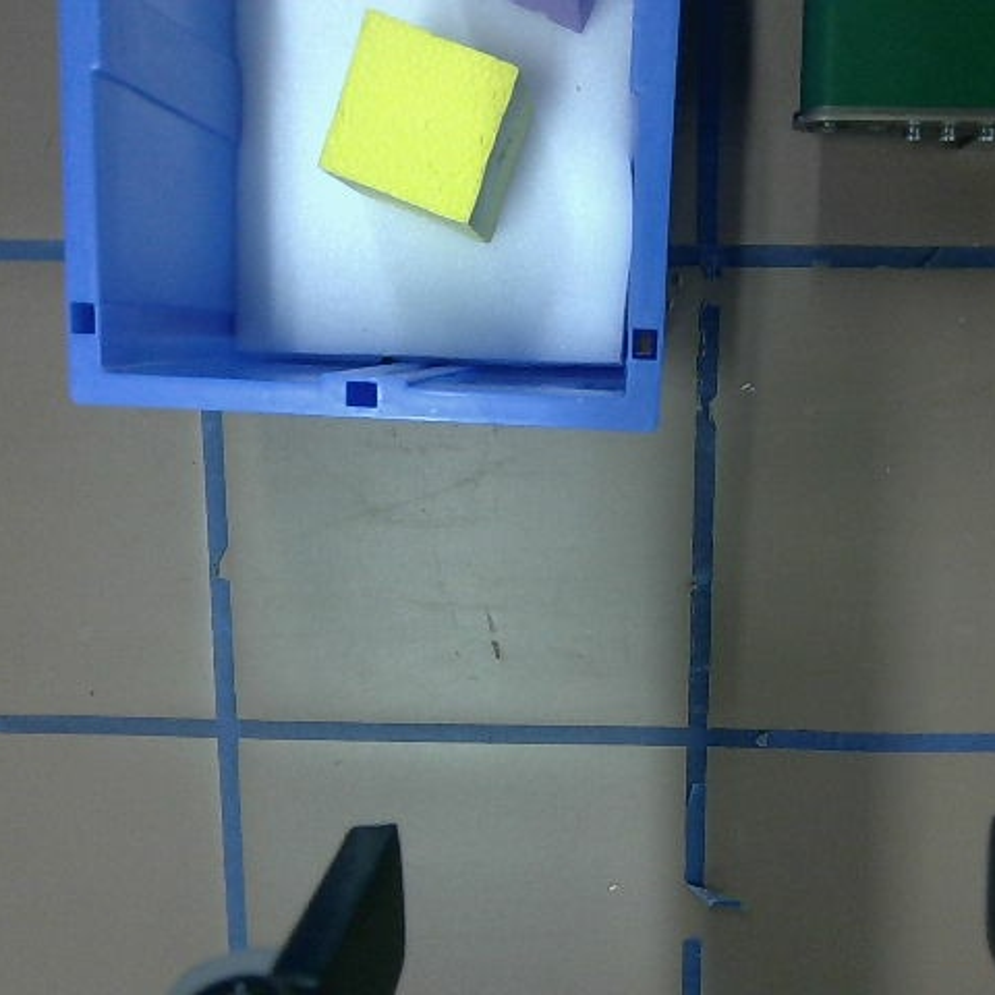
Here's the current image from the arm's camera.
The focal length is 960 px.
1. width check, the yellow block at (421, 146) vs 0.13 m: is it wider
(yes/no)
No
2. distance from camera to the yellow block at (421, 146) in m? Just the number.
0.359
